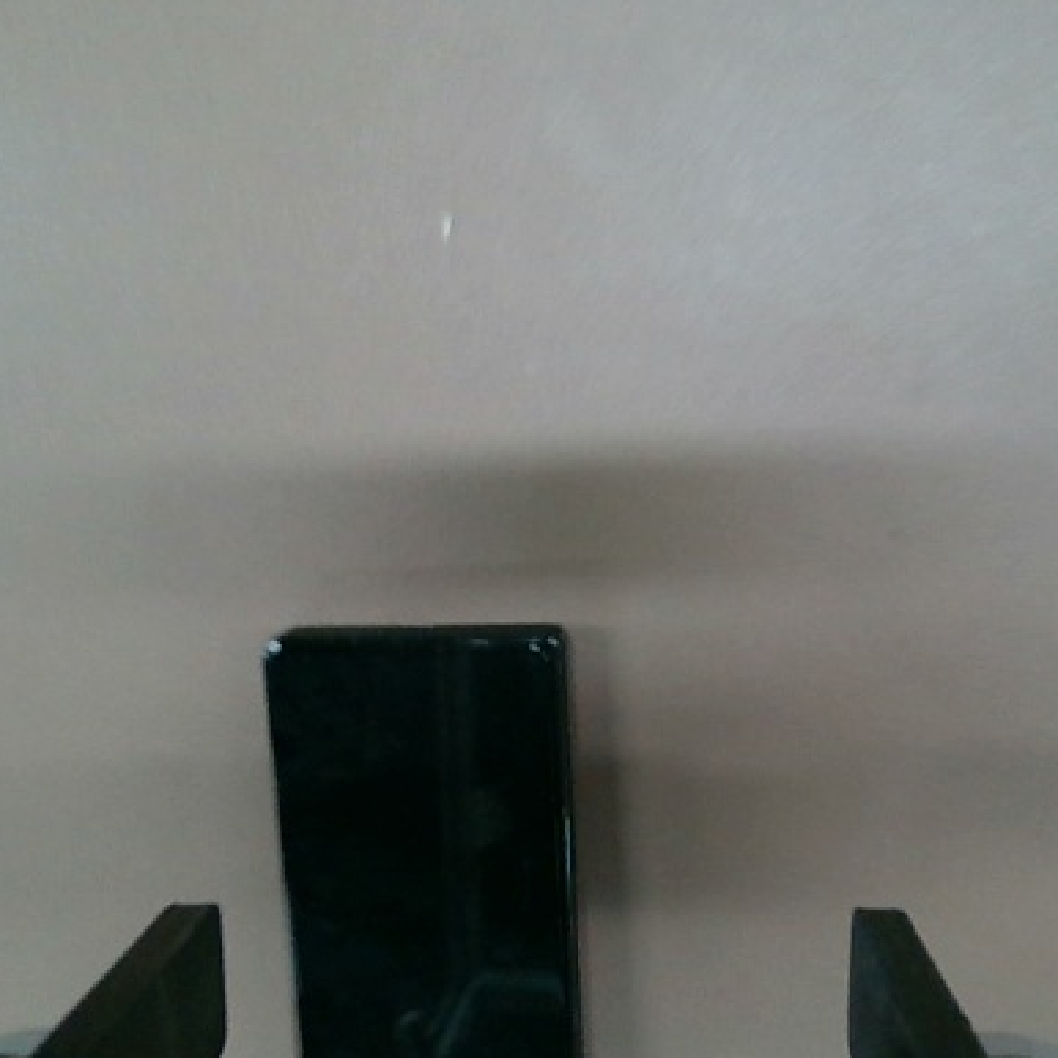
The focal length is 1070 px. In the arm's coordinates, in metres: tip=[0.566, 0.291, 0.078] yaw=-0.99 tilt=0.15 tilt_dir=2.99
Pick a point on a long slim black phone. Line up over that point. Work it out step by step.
Long slim black phone: pixel (437, 881)
Spot straight below the gripper: (600, 723)
Error right in the picture: about -0.036 m
Error up in the picture: about -0.031 m
Picture right, in the arm's axes = (cos(yaw), sin(yaw)) = (cos(-0.99), sin(-0.99)) = (0.549, -0.836)
Picture up, in the arm's axes = (-sin(yaw), cos(yaw)) = (0.836, 0.549)
Move = error right * picture right + error up * picture up = -0.036 * (0.549, -0.836) + (-0.031) * (0.836, 0.549) = (-0.046, 0.013) m
New position = tip + move = (0.566, 0.291) + (-0.046, 0.013) = (0.520, 0.304) m
Distance to move = sqrt((-0.046)^2 + 0.013^2) = 0.048 m
Lined up before the move (within 0.02 m)? 0.048 >= 0.02, so no
